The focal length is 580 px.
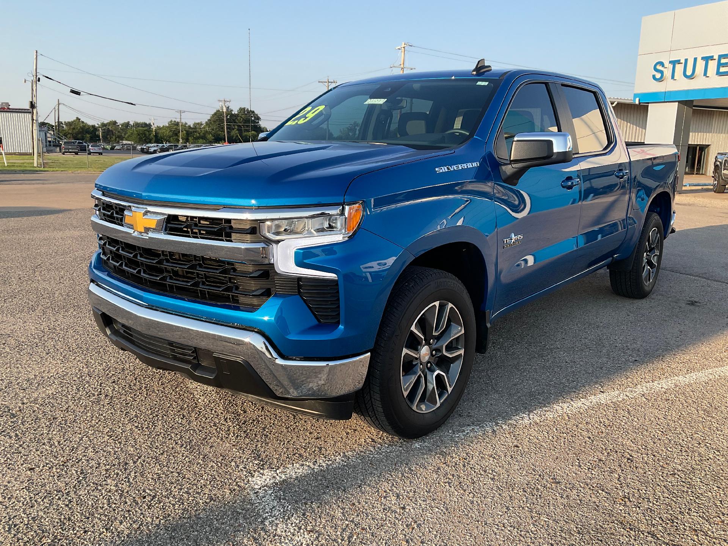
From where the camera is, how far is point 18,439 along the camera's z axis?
2.89 meters

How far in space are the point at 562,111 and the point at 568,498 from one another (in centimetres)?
277

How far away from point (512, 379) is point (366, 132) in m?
1.85

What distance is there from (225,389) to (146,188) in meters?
1.00

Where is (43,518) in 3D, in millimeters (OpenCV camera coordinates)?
(-1267, 971, 2312)

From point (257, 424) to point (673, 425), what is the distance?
225cm

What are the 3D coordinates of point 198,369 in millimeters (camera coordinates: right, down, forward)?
(-742, 430, 2615)

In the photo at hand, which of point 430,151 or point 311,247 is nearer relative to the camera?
point 311,247

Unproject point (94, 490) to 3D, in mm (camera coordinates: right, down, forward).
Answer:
(-1150, 927, 2496)

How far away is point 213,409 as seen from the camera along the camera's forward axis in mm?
3250

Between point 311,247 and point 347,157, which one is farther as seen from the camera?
point 347,157

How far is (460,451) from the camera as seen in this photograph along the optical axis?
9.43 feet

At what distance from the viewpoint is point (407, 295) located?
2693 millimetres

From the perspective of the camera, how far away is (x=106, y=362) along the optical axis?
3.84 metres

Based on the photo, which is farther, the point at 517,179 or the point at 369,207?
the point at 517,179

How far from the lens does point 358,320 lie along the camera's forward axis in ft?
8.11

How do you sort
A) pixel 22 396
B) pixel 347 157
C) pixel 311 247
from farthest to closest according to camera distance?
pixel 22 396 → pixel 347 157 → pixel 311 247

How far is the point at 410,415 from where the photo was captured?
2.83 metres

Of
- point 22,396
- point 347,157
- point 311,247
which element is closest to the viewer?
point 311,247

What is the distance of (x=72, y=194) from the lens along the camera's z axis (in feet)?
54.3

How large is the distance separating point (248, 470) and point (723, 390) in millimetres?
2935

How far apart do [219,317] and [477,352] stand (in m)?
1.73

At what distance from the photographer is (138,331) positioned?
279 centimetres
